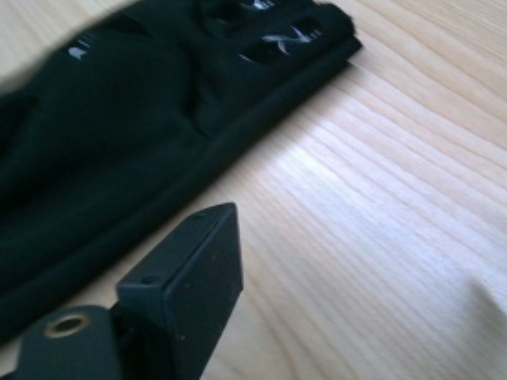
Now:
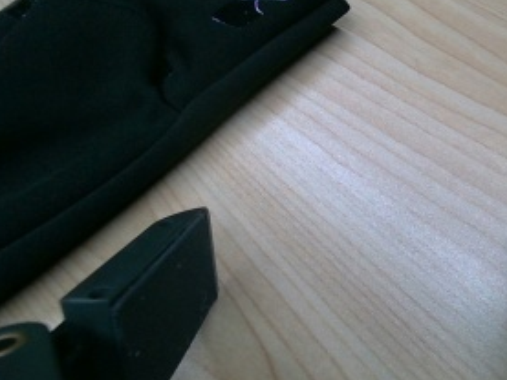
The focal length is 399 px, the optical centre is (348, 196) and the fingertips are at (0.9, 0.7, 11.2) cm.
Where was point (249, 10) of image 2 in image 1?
[274, 49]
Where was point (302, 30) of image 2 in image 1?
[320, 66]
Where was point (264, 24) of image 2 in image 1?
[286, 62]
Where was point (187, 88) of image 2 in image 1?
[218, 119]
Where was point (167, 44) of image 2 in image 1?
[199, 79]
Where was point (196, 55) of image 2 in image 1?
[226, 89]
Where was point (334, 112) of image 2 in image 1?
[348, 142]
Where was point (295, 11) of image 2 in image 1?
[314, 50]
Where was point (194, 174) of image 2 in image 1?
[222, 196]
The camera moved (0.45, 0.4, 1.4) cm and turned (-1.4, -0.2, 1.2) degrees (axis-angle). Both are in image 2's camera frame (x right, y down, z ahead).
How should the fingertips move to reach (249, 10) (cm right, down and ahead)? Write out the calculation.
In image 1: (274, 49)
Lens distortion: small
Without the rotation = (274, 49) rotated by (1.4, 0.2, -1.2) degrees = (272, 40)
Disparity in y = 40 - 10 = 30 px
Pixels from centre = 40 - 196 = -156 px
Depth = (focal length * move down - pixels from centre * move ahead) / disparity = (399 * 0.4 - (-156) * 1.4) / 30 = (159.6 - (-218.4)) / 30 = 378 / 30 = 12.6 cm
Right of the camera = (x - centre x) * depth / focal length = (249 - 348) * 12.6 / 399 = -3.1 cm
Down from the camera = (y - centre y) * depth / focal length = (10 - 196) * 12.6 / 399 = -5.9 cm
Offset = (right, down, depth) - fingertips = (-3.1, -5.9, 12.6) - (0.9, 0.7, 11.2) = (-4.0, -6.6, 1.4) cm
Would closing now pinch that exact spot? no
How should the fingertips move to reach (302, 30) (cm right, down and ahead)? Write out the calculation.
In image 1: (320, 66)
Lens distortion: small
Without the rotation = (320, 66) rotated by (1.4, 0.2, -1.2) degrees = (318, 56)
Disparity in y = 56 - 30 = 26 px
Pixels from centre = 56 - 196 = -140 px
Depth = (focal length * move down - pixels from centre * move ahead) / disparity = (399 * 0.4 - (-140) * 1.4) / 26 = (159.6 - (-196)) / 26 = 355.6 / 26 = 13.7 cm
Right of the camera = (x - centre x) * depth / focal length = (302 - 348) * 13.7 / 399 = -1.6 cm
Down from the camera = (y - centre y) * depth / focal length = (30 - 196) * 13.7 / 399 = -5.7 cm
Offset = (right, down, depth) - fingertips = (-1.6, -5.7, 13.7) - (0.9, 0.7, 11.2) = (-2.5, -6.4, 2.5) cm
Would closing now pinch that exact spot? no
